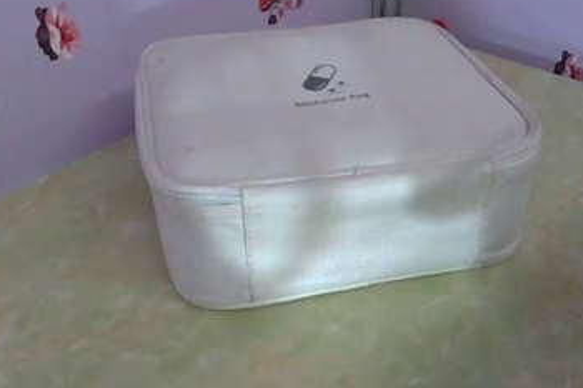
teleop here, will the white box at x=345, y=155 fit between the pads at 20 cm open? (yes/no)
Answer:
No.
